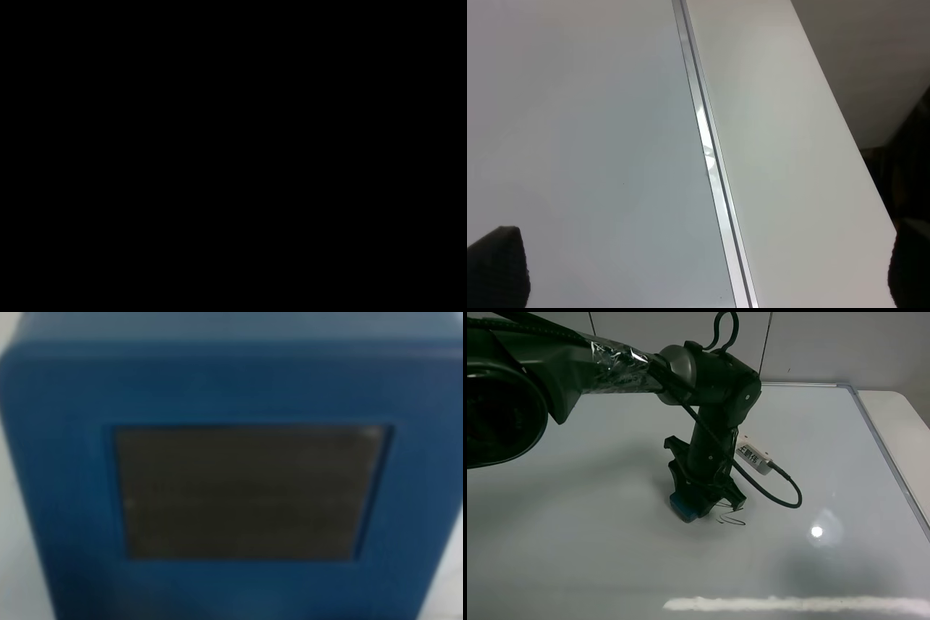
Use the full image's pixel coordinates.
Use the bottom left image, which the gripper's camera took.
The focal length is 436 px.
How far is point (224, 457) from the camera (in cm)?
5.6
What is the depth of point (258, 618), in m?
0.07
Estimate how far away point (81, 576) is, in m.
0.07
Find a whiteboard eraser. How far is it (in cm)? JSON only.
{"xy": [232, 578], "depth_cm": 6.6}
